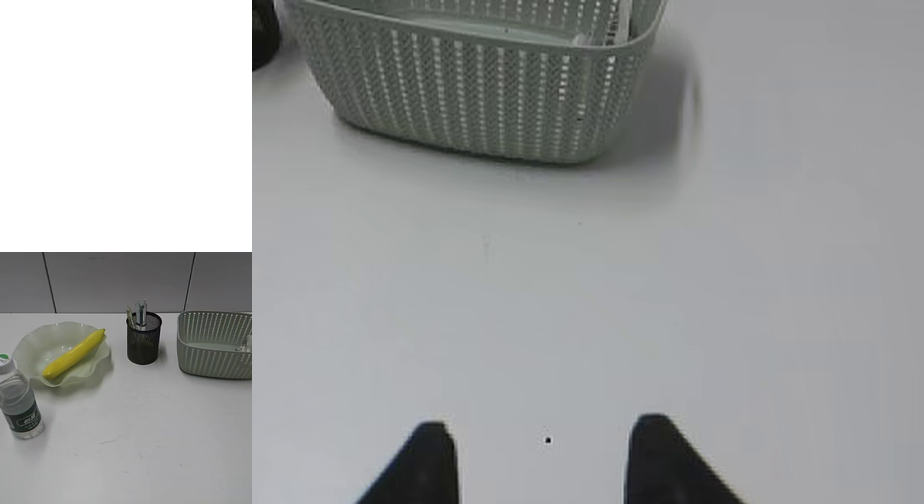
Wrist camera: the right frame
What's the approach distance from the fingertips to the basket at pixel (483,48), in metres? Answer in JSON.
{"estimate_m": 0.323}
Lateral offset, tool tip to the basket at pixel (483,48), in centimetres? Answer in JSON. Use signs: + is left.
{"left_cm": 2.4}
